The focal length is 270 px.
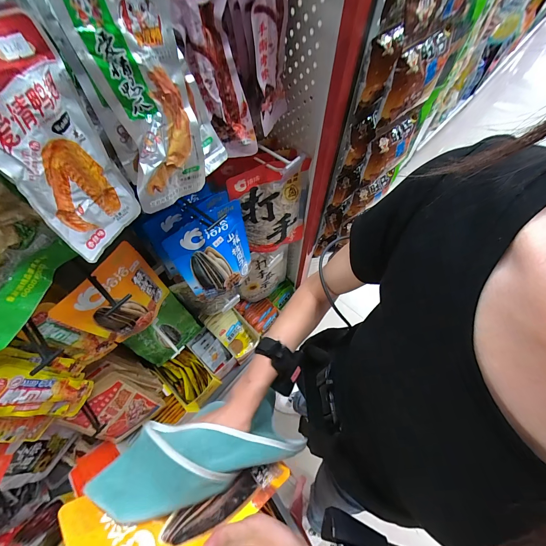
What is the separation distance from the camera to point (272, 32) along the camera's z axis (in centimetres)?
38.7

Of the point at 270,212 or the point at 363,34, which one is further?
the point at 270,212

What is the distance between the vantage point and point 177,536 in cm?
26.4

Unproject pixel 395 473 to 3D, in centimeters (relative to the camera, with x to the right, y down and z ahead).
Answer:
(13.8, 22.6, 30.6)

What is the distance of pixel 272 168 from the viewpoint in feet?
1.828

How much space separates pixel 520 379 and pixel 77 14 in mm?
399

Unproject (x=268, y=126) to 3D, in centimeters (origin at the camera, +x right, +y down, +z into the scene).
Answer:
(-0.8, -25.2, 46.7)

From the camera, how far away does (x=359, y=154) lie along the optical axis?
1.682 ft

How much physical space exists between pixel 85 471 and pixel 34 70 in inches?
38.12

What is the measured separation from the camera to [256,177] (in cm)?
56.7

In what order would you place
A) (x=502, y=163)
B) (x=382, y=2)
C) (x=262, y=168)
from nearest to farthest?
(x=502, y=163)
(x=382, y=2)
(x=262, y=168)

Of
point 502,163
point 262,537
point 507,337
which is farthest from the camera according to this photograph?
point 262,537

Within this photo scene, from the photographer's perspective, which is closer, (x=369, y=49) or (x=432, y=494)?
(x=432, y=494)

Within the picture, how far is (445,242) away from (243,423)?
1.010 feet

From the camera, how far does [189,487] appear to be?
0.286m

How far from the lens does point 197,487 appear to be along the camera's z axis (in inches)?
11.40

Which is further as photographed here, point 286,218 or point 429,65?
point 286,218

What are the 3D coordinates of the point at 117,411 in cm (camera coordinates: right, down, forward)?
(-41.3, 36.9, 72.3)

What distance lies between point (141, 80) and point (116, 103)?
0.032 metres

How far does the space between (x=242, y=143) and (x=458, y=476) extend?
49.8 cm

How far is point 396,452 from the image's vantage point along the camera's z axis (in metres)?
0.311

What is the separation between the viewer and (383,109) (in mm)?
416

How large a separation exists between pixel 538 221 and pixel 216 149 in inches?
12.79
